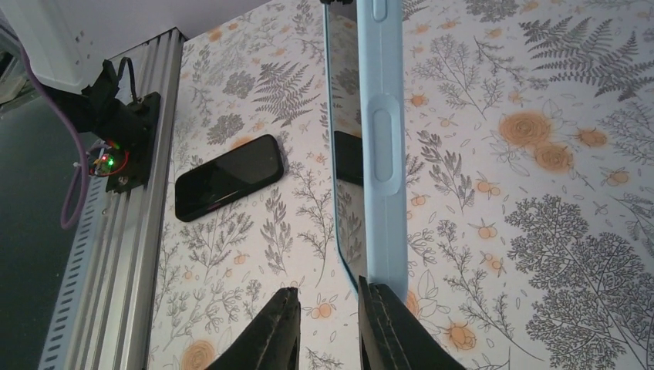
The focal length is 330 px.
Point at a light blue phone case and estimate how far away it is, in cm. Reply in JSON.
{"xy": [393, 270], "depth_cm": 9.2}
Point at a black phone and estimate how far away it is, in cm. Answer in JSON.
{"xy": [221, 181], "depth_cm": 42.5}
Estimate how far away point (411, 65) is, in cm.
43.1
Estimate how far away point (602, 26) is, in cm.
36.3
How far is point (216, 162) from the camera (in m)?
0.444
